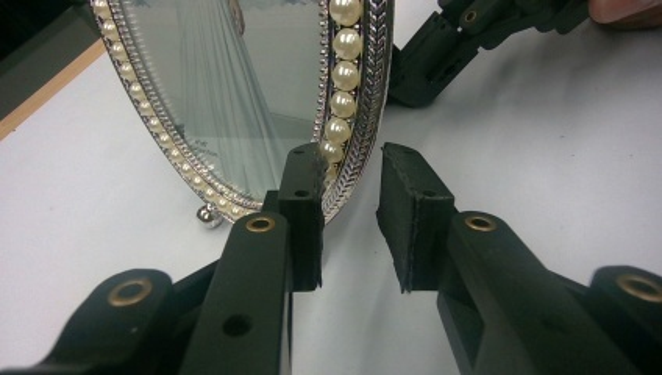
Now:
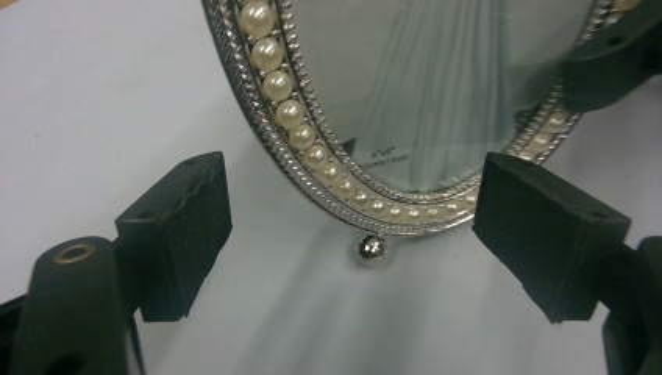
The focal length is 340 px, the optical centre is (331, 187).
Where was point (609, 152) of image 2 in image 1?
[546, 116]
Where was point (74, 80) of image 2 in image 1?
[80, 156]
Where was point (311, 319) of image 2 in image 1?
hidden
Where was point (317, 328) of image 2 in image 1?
hidden
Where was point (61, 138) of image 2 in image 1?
[69, 206]
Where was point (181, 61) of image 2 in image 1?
hidden
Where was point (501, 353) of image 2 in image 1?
[413, 340]
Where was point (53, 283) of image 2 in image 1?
on the gripper
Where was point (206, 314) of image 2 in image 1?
hidden
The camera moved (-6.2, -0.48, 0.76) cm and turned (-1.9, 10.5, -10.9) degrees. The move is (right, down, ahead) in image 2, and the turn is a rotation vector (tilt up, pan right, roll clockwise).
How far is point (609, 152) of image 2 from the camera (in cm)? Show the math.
Same point in image 1: (546, 116)
Lens distortion: small
With the camera's turn undone = (546, 116) rotated by (1.9, -10.5, 10.9) degrees = (478, 144)
Shift in x = 478 − 609 = -131 px
Pixels from centre = 478 − 331 = 147 px
Depth = (focal length × move right − pixels from centre × move ahead) / shift = (340 × (-6.2) − 147 × 0.76) / (-131) = (-2108 − 111.72) / (-131) = -2219.72 / (-131) = 16.9 cm
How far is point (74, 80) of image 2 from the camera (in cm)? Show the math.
Same point in image 1: (80, 156)
Lens distortion: small
With the camera's turn undone = (80, 156) rotated by (1.9, -10.5, 10.9) degrees = (-20, 76)
Shift in x = -20 − 74 = -94 px
Pixels from centre = -20 − 331 = -351 px
Depth = (focal length × move right − pixels from centre × move ahead) / shift = (340 × (-6.2) − (-351) × 0.76) / (-94) = (-2108 − (-266.76)) / (-94) = -1841.24 / (-94) = 19.6 cm
